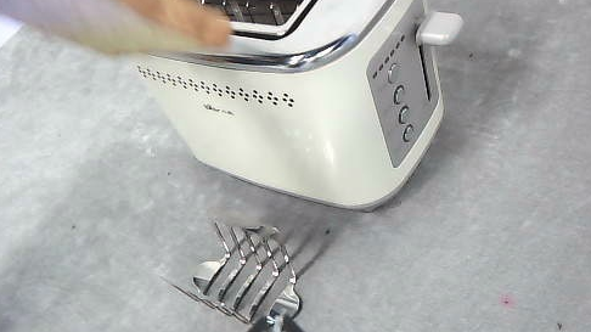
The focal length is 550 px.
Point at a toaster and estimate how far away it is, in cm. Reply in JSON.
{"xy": [317, 107], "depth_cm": 37.4}
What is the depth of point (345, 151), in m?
0.41
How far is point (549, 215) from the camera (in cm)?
41.9
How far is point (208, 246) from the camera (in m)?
0.52
